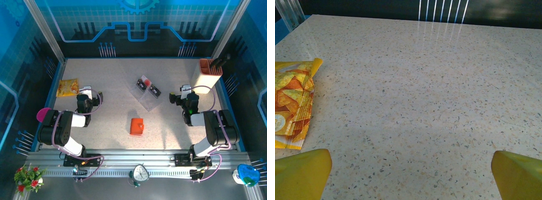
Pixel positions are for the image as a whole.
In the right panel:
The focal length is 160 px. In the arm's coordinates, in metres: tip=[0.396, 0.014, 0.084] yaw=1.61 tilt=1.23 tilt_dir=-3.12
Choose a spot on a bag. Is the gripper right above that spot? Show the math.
Bag: at (294, 104)
Where the gripper would land: (406, 193)
Error right in the picture ≈ -0.134 m
Error up in the picture ≈ 0.083 m
Picture right, in the arm's axes = (cos(yaw), sin(yaw)) = (cos(1.61), sin(1.61)) = (-0.039, 0.999)
Picture up, in the arm's axes = (-sin(yaw), cos(yaw)) = (-0.999, -0.039)
Move = error right * picture right + error up * picture up = -0.134 * (-0.039, 0.999) + 0.083 * (-0.999, -0.039) = (-0.078, -0.137) m
Target = tip + move = (0.396, 0.014) + (-0.078, -0.137) = (0.318, -0.123) m
Length of the move = sqrt((-0.078)^2 + (-0.137)^2) = 0.158 m
Lined up (within 0.02 m)? 0.158 >= 0.02, so no
